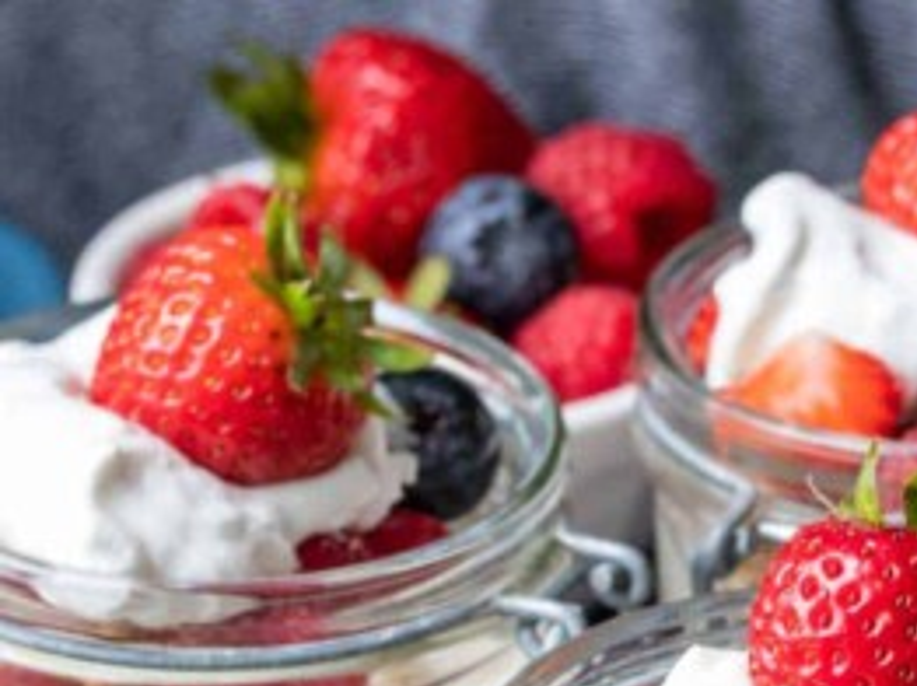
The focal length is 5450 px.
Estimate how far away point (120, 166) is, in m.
0.957
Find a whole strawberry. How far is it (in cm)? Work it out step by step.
Pixel: (376, 134)
Edge pixels: (215, 89), (519, 169)
Apparent size = sqrt((519 - 215)^2 + (169 - 89)^2) = 314 px
True size ≈ 5.0 cm
Depth = focal length * true size / apparent size = 5450 * 5.0 / 314 = 86.8 cm
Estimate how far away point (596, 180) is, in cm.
86.2
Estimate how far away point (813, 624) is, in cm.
63.6
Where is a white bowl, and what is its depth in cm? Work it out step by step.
Pixel: (589, 418)
Edge pixels: (120, 215), (645, 488)
Apparent size = sqrt((645 - 120)^2 + (488 - 215)^2) = 592 px
True size ≈ 9.0 cm
Depth = focal length * true size / apparent size = 5450 * 9.0 / 592 = 82.9 cm
